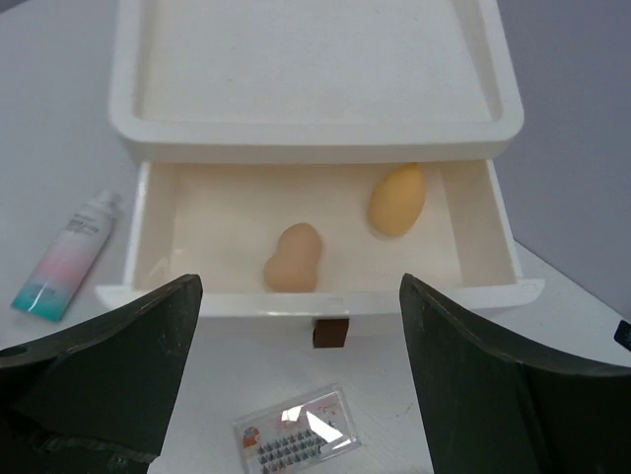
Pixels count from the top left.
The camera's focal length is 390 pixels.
What length does the bottle at (44, 296) have? Write numbers in words.
=> sixteen centimetres
